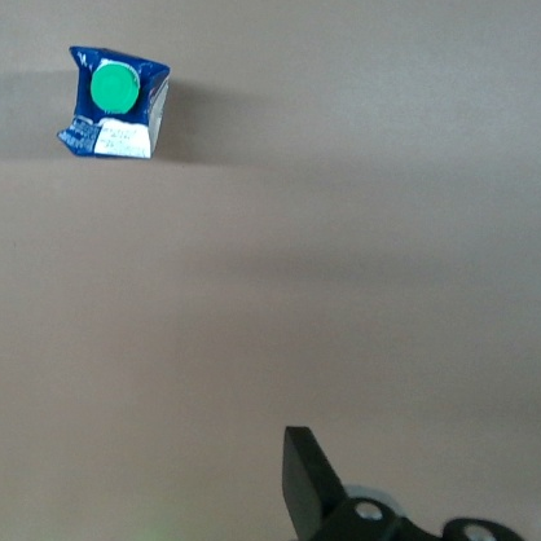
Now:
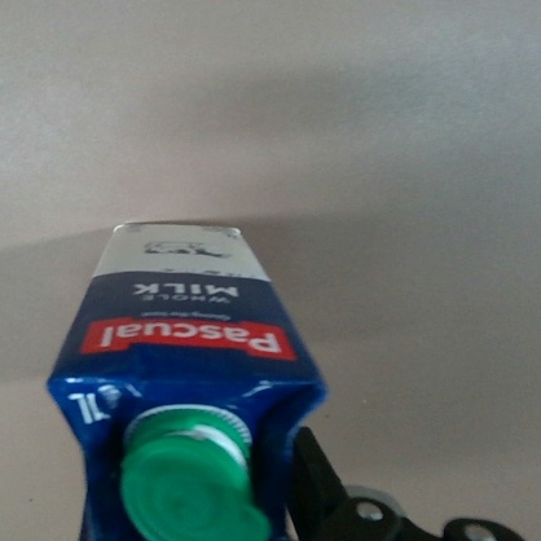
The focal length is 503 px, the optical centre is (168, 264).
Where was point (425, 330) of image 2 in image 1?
[266, 168]
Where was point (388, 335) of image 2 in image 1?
[245, 167]
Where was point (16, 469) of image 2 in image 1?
[8, 219]
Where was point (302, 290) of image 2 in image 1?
[198, 129]
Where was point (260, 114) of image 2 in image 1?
[187, 18]
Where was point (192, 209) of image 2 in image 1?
hidden
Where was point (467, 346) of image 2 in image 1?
[290, 183]
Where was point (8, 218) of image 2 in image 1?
[34, 52]
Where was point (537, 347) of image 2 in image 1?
[329, 191]
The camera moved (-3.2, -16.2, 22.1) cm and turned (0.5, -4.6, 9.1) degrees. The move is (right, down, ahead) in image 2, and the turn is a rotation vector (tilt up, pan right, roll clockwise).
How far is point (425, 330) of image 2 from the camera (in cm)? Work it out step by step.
Match in image 1: (266, 168)
Lens distortion: small
With the camera's turn undone = (266, 168) rotated by (-0.5, 4.6, -9.1) degrees = (292, 153)
Disparity in y = 153 − 330 = -177 px
Pixels from centre = 153 − 264 = -111 px
Depth = (focal length × move down − pixels from centre × move ahead) / disparity = (503 × (-16.2) − (-111) × 22.1) / (-177) = (-8148.6 − (-2453.1)) / (-177) = -5695.5 / (-177) = 32.2 cm
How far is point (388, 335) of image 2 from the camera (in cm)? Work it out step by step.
Match in image 1: (245, 167)
Lens distortion: small
With the camera's turn undone = (245, 167) rotated by (-0.5, 4.6, -9.1) degrees = (270, 156)
Disparity in y = 156 − 335 = -179 px
Pixels from centre = 156 − 264 = -108 px
Depth = (focal length × move down − pixels from centre × move ahead) / disparity = (503 × (-16.2) − (-108) × 22.1) / (-179) = (-8148.6 − (-2386.8)) / (-179) = -5761.8 / (-179) = 32.2 cm
